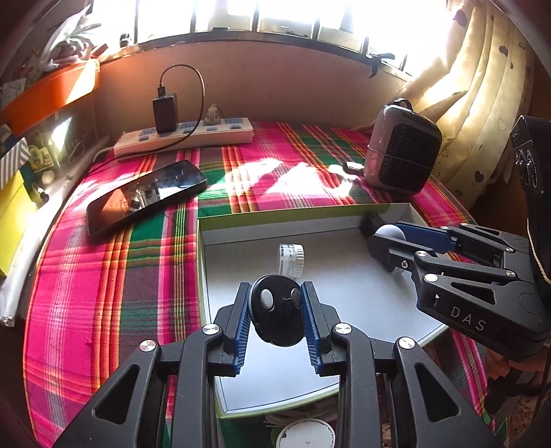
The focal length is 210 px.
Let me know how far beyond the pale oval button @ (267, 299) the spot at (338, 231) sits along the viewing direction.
120 millimeters.

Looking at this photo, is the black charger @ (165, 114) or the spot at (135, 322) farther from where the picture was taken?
The black charger @ (165, 114).

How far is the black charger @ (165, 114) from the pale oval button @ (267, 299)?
348 millimeters.

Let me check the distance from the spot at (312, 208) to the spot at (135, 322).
184 millimeters.

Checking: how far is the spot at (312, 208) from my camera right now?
191 millimeters.

